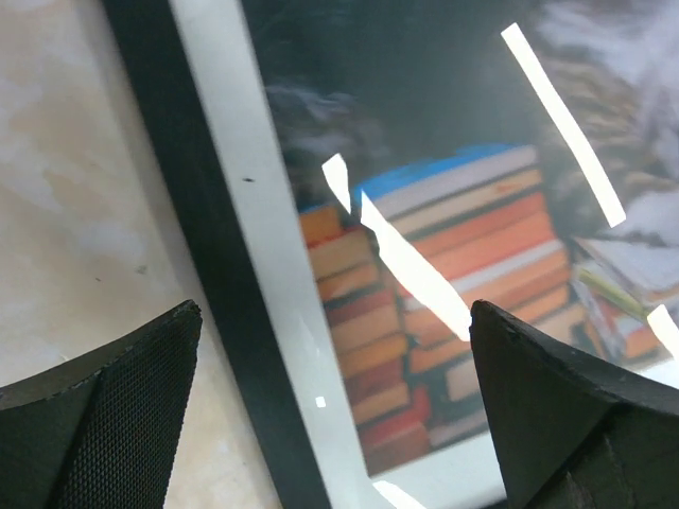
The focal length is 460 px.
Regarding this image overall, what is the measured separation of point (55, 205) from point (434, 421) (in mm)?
194

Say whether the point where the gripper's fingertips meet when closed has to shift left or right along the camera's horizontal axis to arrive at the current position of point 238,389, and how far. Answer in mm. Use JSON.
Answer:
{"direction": "left", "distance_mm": 43}

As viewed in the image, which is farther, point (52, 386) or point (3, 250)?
point (3, 250)

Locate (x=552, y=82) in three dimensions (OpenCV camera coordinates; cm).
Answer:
(9.5, -7.7, 20.4)

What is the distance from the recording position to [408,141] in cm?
19.8

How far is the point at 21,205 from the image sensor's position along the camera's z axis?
0.15 m

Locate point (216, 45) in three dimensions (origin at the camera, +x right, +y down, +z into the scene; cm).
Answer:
(-4.6, -7.8, 17.0)

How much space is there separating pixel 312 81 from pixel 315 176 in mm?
38

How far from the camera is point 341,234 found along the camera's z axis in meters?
0.20

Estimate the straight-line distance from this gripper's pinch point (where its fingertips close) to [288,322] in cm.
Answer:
5.8

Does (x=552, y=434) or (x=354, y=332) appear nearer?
(x=552, y=434)

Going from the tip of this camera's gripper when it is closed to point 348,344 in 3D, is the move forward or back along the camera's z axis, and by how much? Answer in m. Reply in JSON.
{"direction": "forward", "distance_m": 0.066}

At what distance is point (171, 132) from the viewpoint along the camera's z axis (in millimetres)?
168

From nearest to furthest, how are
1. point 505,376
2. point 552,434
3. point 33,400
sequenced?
point 33,400 < point 552,434 < point 505,376

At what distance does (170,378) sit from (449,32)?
0.17m

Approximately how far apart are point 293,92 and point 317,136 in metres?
0.02

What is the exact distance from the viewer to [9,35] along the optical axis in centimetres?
14.3

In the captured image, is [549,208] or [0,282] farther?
[549,208]

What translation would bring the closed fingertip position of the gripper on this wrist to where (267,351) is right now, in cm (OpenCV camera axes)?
(-3.0, 2.3, 5.1)

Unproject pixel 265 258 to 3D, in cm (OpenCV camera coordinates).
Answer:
(-3.1, 0.2, 19.2)

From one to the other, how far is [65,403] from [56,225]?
0.344ft

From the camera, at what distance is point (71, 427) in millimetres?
76

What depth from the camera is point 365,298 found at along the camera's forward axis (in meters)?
0.21

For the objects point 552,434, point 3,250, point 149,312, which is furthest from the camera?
point 149,312

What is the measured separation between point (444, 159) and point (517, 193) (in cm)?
4.0

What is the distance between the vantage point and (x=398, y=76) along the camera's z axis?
7.56 inches

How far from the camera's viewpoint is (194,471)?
196 mm
